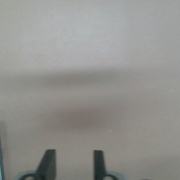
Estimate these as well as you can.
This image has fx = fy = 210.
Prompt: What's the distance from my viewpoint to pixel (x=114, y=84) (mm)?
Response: 429

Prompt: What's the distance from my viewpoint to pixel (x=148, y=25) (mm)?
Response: 412

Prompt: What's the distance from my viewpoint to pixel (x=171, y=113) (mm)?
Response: 445

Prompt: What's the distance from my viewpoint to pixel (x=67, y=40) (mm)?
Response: 410

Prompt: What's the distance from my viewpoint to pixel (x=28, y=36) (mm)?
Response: 405

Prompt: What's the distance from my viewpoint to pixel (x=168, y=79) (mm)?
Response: 432

